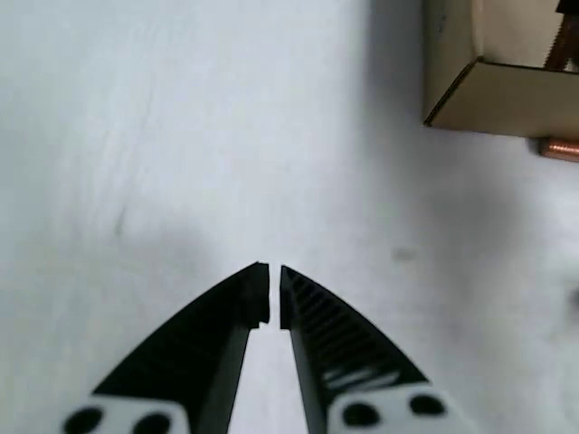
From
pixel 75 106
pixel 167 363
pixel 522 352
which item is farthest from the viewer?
pixel 75 106

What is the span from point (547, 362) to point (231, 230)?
0.143 metres

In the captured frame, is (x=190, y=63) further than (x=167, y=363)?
Yes

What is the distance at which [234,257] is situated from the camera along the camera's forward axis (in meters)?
0.176

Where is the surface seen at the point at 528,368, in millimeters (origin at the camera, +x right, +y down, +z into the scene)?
(98, 62, 167)

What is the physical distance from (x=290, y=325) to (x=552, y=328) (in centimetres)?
12.4

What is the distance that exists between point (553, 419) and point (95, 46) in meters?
0.264

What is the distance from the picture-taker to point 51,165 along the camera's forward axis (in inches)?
7.25

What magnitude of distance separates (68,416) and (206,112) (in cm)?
14.9

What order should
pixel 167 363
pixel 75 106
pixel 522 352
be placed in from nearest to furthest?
pixel 167 363
pixel 522 352
pixel 75 106

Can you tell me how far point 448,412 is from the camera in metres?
0.074

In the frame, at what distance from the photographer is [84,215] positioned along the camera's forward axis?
0.585 feet

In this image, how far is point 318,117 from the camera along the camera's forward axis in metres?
0.197

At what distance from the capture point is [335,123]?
0.197 metres

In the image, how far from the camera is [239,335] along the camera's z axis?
10.9 cm

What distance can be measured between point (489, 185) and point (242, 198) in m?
0.114

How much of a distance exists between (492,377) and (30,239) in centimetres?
20.0

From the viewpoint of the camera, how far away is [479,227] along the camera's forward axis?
18.4cm

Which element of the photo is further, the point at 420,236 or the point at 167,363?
the point at 420,236

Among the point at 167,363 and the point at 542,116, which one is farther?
the point at 542,116

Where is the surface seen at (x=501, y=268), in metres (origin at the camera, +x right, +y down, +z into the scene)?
(0.093, 0.023, 0.179)

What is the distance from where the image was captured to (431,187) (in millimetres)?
189

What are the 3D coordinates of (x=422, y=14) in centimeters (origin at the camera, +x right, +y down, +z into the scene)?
(7.1, -10.7, 21.7)
